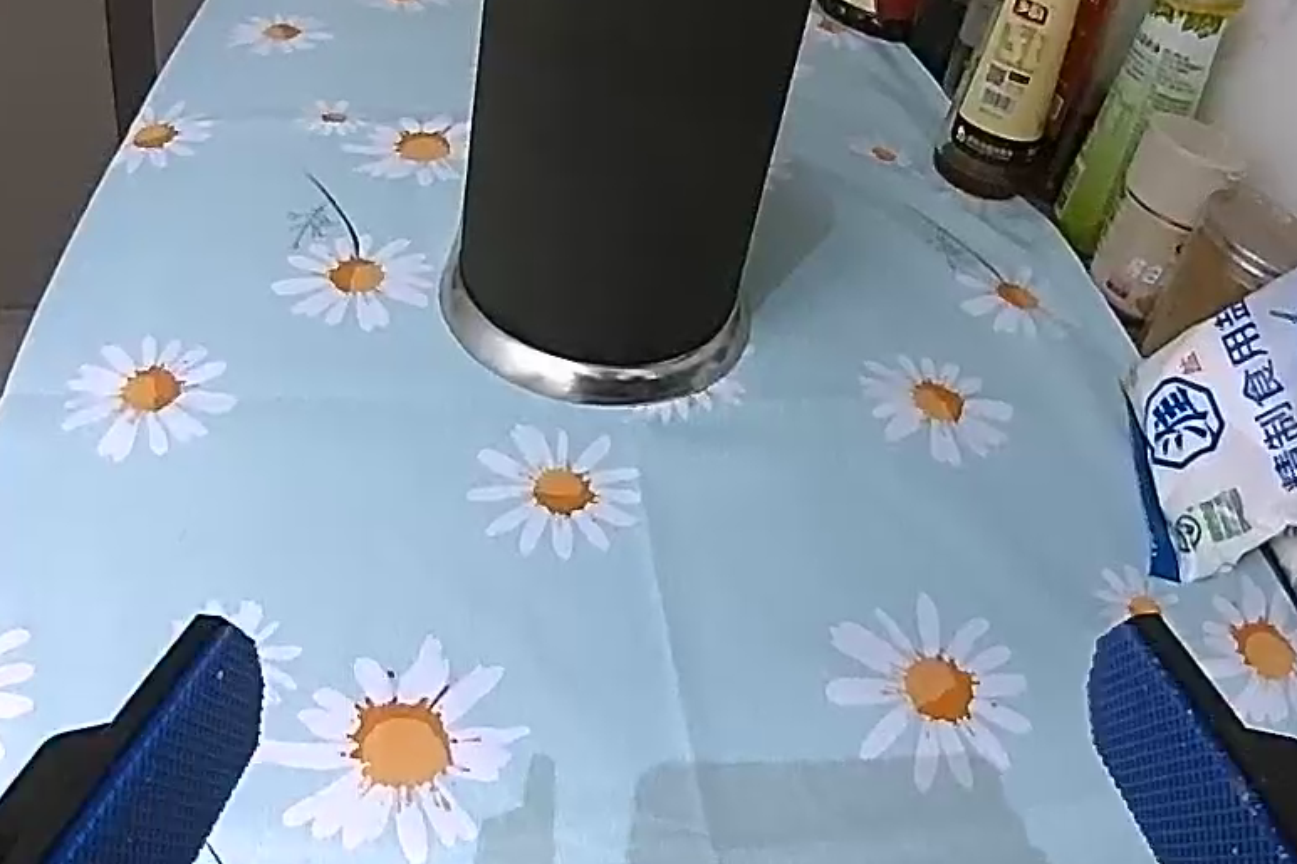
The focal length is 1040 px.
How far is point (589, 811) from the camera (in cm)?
24.6
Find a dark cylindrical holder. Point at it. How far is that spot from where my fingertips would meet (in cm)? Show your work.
Where the fingertips would meet: at (682, 611), depth ≈ 13.1 cm
Dark cylindrical holder: at (636, 62), depth ≈ 29.5 cm
Forward = object depth - fingertip depth = 29.5 - 13.1 = 16.4 cm
Right of the fingertips ≈ -1.3 cm
Down from the fingertips ≈ -11.6 cm
Straight-line distance = √(forward² + right² + down²) = √(16.4² + (-1.3)² + (-11.6)²) = 20.1 cm
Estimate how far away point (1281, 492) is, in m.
0.342
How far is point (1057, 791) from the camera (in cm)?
26.9
